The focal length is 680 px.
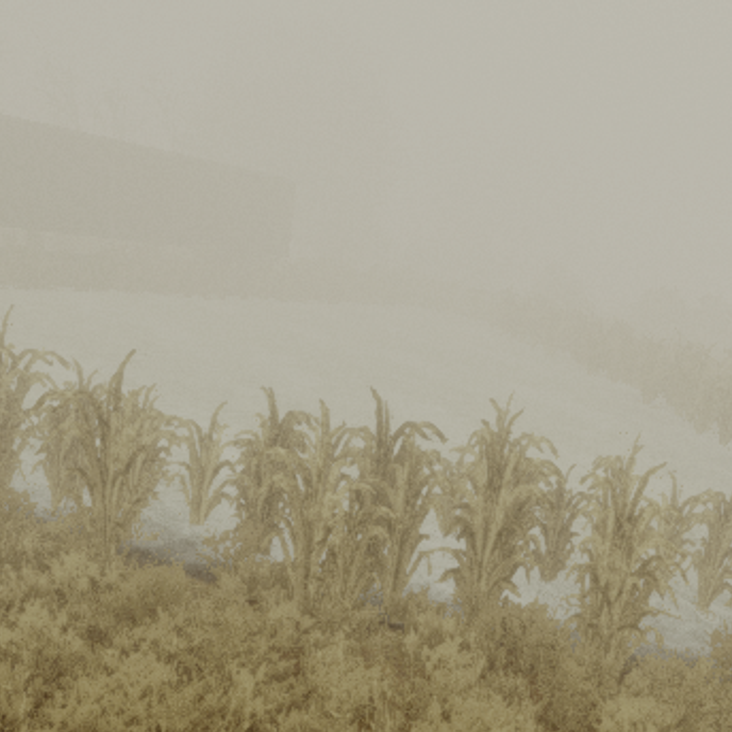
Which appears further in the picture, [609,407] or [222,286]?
[222,286]

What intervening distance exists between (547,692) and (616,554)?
1.23 m

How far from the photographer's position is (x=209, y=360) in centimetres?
1919

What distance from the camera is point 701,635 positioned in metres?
6.45

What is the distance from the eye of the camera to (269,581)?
6.05m

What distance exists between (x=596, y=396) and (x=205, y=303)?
666 inches

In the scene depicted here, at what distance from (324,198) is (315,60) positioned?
1081 centimetres

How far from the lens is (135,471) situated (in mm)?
7373

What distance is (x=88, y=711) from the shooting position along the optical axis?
3699 millimetres

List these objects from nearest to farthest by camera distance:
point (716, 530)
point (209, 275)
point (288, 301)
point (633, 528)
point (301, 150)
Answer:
point (633, 528) < point (716, 530) < point (209, 275) < point (288, 301) < point (301, 150)

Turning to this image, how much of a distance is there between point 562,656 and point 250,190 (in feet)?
104

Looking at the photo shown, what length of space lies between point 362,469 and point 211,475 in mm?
2091

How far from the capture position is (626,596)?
207 inches

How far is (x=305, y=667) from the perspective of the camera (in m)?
4.73

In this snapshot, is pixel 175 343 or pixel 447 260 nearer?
pixel 175 343

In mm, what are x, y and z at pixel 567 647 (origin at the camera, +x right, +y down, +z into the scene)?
(1633, 2287, 5176)

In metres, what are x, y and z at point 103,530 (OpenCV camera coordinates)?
(-2.35, 1.52, 6.23)

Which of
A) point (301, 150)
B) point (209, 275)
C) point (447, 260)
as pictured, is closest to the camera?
point (209, 275)

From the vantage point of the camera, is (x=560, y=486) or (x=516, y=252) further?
(x=516, y=252)

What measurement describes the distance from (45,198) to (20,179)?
1.03 m

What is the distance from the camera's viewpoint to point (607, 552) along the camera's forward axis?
17.5 ft

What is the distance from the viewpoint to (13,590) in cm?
526

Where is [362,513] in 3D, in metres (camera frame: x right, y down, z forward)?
(-0.01, 1.26, 5.65)
